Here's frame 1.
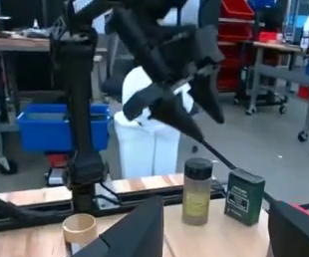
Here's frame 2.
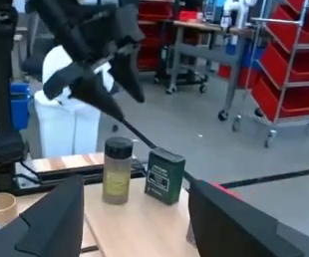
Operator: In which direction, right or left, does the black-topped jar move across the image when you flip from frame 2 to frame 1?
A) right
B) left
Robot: A) right
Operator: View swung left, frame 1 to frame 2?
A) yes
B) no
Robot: B) no
